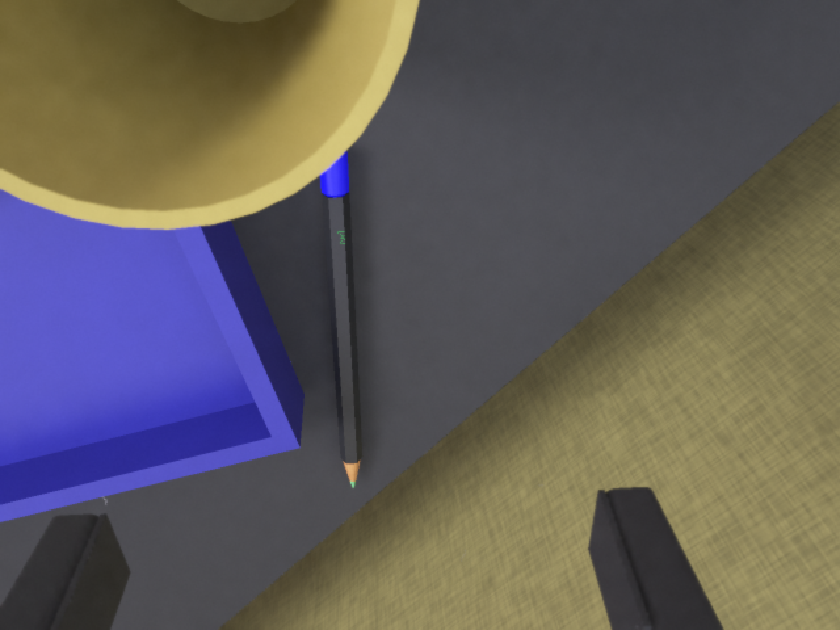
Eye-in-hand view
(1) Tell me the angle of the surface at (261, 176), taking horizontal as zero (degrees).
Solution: 83
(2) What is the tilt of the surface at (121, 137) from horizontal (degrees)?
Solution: 83
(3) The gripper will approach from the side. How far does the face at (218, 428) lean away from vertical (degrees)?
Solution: 0
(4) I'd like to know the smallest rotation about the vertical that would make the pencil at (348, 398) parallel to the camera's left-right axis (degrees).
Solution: 90
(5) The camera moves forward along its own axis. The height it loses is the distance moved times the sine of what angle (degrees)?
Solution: 58
